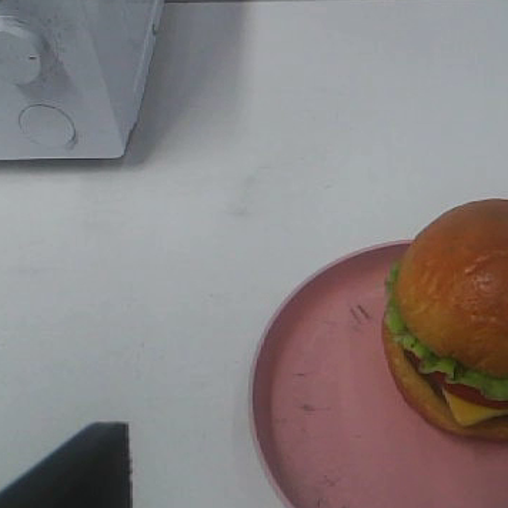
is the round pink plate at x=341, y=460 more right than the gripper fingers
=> Yes.
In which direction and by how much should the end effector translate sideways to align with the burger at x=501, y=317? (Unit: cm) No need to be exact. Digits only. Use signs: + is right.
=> 8
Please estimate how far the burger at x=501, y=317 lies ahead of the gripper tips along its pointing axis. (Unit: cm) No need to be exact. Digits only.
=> 20
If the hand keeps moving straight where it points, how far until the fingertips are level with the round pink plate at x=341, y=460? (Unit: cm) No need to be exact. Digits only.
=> 22
